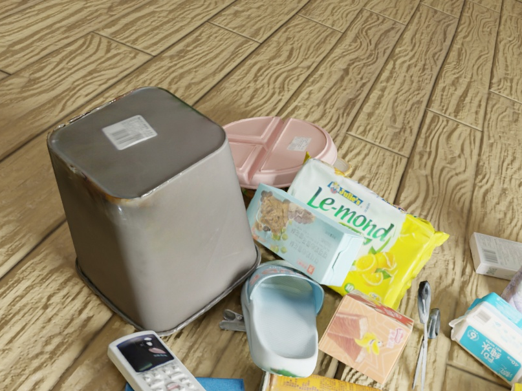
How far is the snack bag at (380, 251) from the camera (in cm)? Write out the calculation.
Opposite edges: (287, 190), (423, 267)
Physical size ≈ 23.0 cm
Size in pixels = √((423 - 287)² + (267 - 190)²) = 156 px
Focal length ≈ 590 px
Distance from the camera = focal length · physical size / size in pixels = 590 · 23.0 / 156 = 87.0 cm
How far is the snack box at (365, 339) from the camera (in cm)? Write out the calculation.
Opposite edges: (331, 317), (401, 354)
Physical size ≈ 10.1 cm
Size in pixels = √((401 - 331)² + (354 - 317)²) = 79 px
Distance from the camera = focal length · physical size / size in pixels = 590 · 10.1 / 79 = 75.4 cm
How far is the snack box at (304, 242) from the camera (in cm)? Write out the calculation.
Opposite edges: (247, 207), (351, 267)
Physical size ≈ 16.4 cm
Size in pixels = √((351 - 247)² + (267 - 207)²) = 120 px
Distance from the camera = focal length · physical size / size in pixels = 590 · 16.4 / 120 = 80.6 cm
